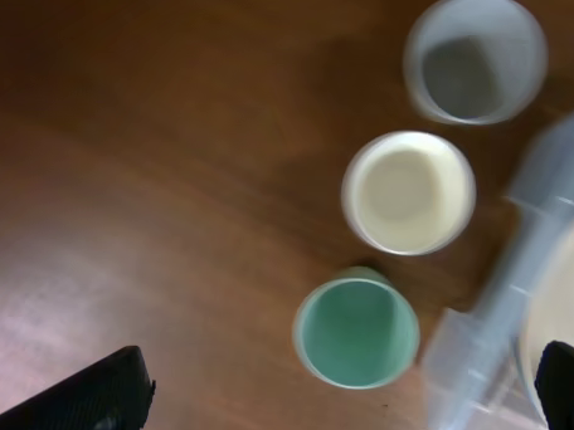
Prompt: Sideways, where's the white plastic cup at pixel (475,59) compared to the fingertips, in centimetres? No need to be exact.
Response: 10 cm right

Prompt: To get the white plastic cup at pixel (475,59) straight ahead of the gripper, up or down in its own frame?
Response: up

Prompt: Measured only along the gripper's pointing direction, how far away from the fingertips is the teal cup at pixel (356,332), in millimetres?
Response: 183 mm

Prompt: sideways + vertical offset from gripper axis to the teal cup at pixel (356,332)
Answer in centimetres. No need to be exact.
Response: 1 cm right, 15 cm down

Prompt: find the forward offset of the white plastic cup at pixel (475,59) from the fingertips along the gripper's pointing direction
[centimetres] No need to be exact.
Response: 27 cm

